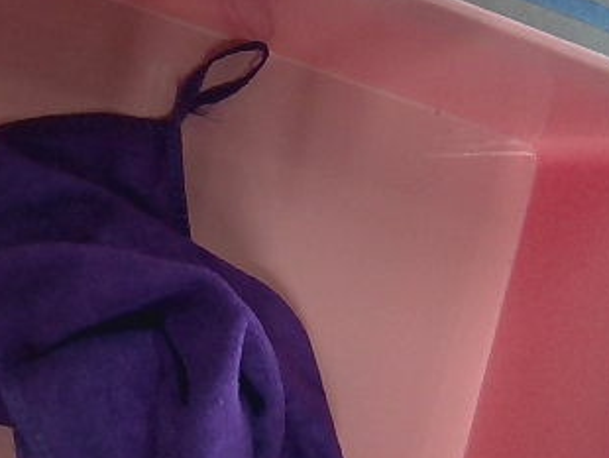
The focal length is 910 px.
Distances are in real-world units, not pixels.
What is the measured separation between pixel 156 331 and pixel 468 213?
153 mm

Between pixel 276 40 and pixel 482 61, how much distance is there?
0.247 ft

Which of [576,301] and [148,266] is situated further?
[576,301]

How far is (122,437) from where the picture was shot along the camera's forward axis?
11.60 inches

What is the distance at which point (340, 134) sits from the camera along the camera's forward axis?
0.36m

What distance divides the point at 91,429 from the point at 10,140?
0.341 ft

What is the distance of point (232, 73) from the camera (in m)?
0.34

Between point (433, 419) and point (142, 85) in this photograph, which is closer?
point (142, 85)

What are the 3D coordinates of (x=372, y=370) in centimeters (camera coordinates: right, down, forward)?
(2.7, 5.7, 37.6)

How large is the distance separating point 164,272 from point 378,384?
12.4 centimetres

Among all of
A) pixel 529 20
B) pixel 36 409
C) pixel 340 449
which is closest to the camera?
pixel 36 409

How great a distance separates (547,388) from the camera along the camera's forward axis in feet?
1.20

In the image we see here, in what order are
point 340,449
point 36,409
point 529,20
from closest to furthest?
point 36,409 < point 340,449 < point 529,20

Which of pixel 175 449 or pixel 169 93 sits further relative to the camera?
pixel 169 93

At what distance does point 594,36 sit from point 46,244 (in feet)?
0.85

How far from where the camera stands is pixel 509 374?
1.264ft

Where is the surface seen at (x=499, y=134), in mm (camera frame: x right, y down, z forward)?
(81, -40, 390)

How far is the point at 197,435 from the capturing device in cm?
28.7

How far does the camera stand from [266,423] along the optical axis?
1.019ft

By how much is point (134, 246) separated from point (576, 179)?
181mm

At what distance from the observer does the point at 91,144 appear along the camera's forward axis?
32.2 cm

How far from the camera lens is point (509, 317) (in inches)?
15.46

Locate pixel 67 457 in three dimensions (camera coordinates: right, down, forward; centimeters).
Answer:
(-7.6, 7.3, 28.9)
